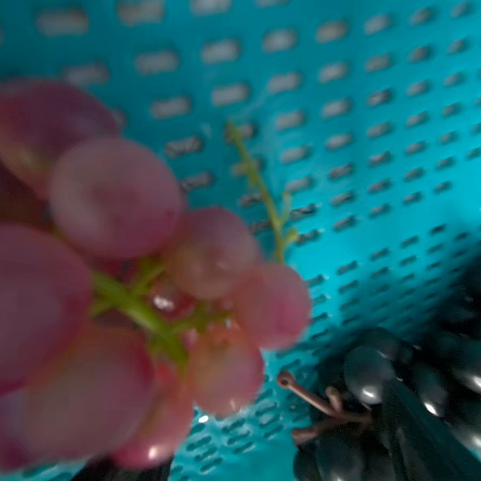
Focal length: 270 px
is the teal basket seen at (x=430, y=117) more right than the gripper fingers Yes
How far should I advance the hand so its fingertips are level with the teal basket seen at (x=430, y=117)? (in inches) About 1.5 inches
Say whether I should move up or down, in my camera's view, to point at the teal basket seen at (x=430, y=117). Up
